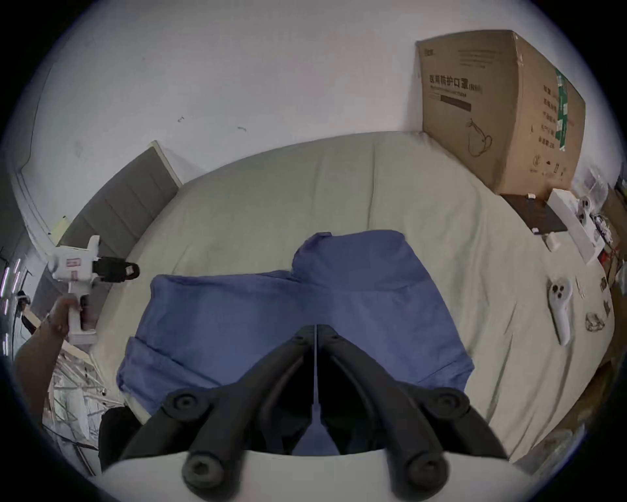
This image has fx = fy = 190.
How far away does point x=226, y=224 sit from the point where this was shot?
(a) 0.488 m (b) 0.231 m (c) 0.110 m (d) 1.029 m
(a) 0.488 m
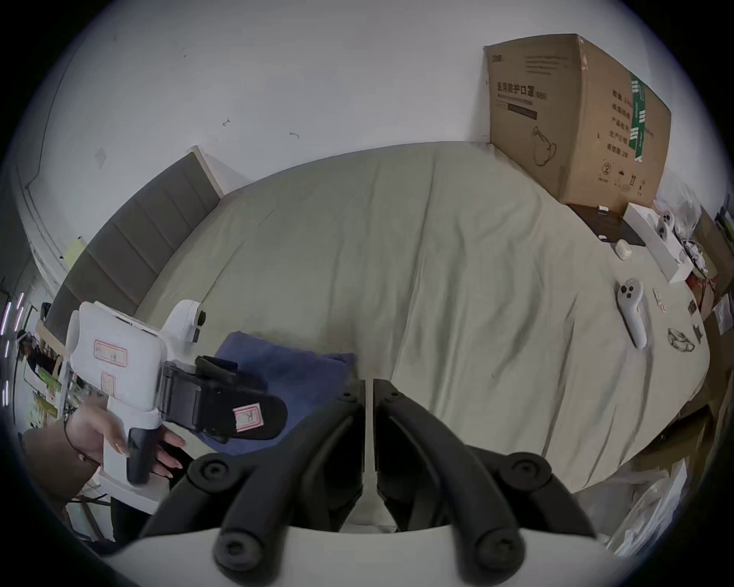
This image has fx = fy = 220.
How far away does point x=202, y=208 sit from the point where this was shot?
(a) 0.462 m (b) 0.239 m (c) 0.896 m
(c) 0.896 m
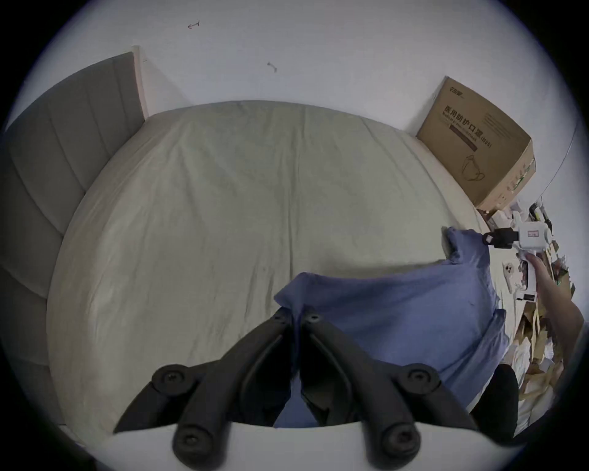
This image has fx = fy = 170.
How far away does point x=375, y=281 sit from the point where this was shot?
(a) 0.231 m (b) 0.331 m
(a) 0.231 m
